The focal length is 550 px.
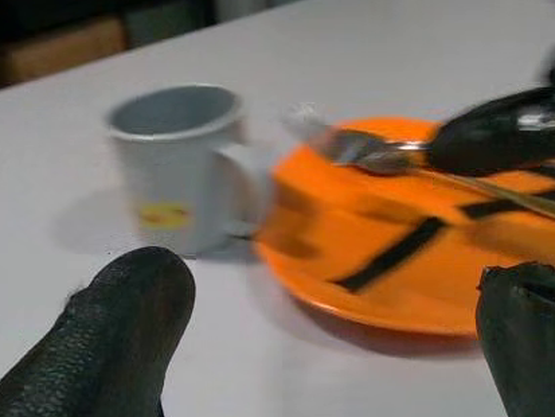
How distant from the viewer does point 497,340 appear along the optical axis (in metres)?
0.092

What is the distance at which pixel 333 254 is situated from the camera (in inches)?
11.97

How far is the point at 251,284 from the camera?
0.970 ft

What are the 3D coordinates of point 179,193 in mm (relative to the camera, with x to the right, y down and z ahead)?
(-53, -8, 296)

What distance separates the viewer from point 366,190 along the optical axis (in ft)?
1.182

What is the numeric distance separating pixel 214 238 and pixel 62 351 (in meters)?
0.251

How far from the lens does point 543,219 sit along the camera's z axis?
0.311 m

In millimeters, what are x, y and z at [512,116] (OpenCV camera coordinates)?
(102, -40, 236)

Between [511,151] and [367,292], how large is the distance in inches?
3.73

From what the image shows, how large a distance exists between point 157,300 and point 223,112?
25.2 cm

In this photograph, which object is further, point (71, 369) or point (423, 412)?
point (423, 412)

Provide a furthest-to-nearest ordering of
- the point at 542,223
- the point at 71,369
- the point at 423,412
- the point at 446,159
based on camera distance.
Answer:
the point at 542,223 > the point at 446,159 > the point at 423,412 > the point at 71,369

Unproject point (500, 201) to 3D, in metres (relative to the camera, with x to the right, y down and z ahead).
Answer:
(0.135, -0.004, 0.330)

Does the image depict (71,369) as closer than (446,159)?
Yes

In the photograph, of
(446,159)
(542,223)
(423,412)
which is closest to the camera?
(423,412)

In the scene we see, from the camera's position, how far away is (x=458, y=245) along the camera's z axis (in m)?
0.302

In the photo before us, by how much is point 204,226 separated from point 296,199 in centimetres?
6.9

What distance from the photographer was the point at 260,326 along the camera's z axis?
26.9cm

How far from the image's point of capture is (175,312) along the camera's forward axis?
0.097m

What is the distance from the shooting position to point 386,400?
225mm

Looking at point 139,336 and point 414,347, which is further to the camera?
point 414,347

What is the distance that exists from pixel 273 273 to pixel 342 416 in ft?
0.320

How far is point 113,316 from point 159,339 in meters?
0.016
